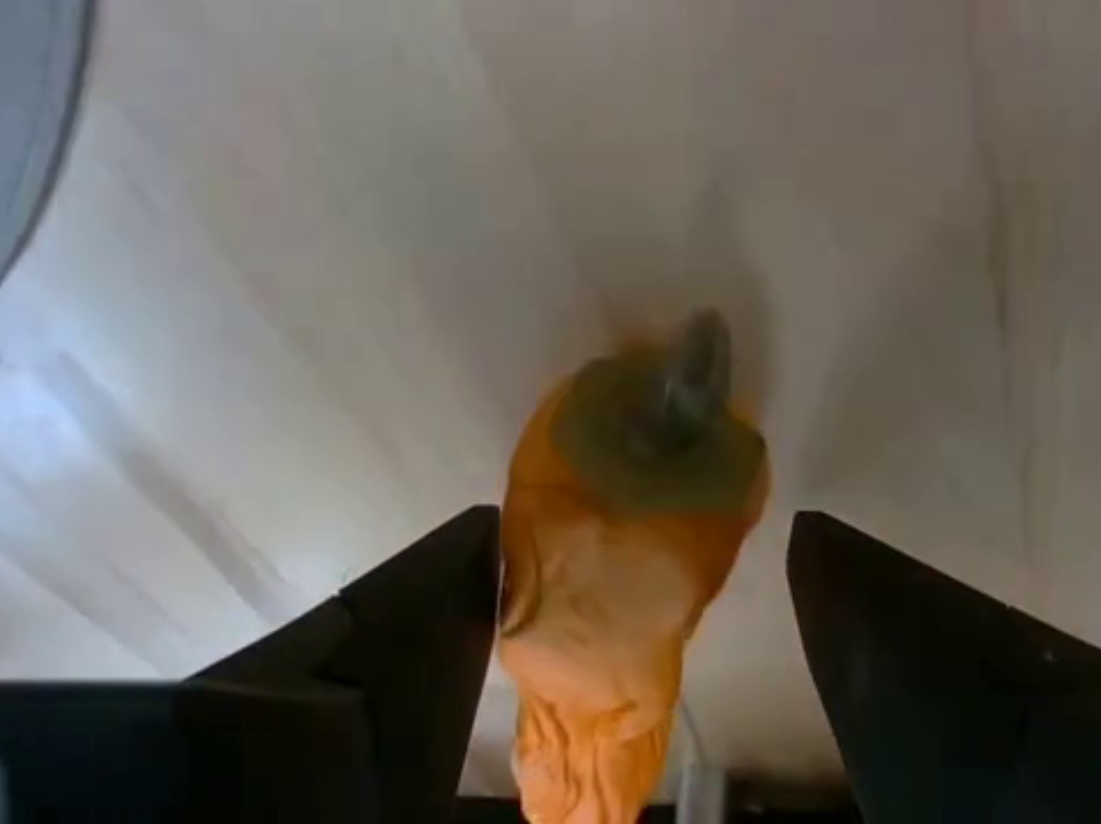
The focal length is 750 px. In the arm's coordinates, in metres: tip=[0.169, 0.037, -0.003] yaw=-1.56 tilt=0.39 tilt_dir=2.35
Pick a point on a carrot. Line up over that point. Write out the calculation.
Carrot: pixel (616, 548)
Where the gripper would land: (648, 543)
Gap right in the picture ≈ -0.001 m
Gap up in the picture ≈ 0.015 m
Picture right, in the arm's axes = (cos(yaw), sin(yaw)) = (cos(-1.56), sin(-1.56)) = (0.011, -1.000)
Picture up, in the arm's axes = (-sin(yaw), cos(yaw)) = (1.000, 0.011)
Move = gap right × picture right + gap up × picture up = -0.001 × (0.011, -1.000) + 0.015 × (1.000, 0.011) = (0.015, 0.001) m
Goal = tip + move = (0.169, 0.037) + (0.015, 0.001) = (0.184, 0.038) m
Distance to move = √(0.015² + 0.001²) = 0.015 m
Lined up before the move (within 0.02 m)? 0.015 < 0.02, so yes
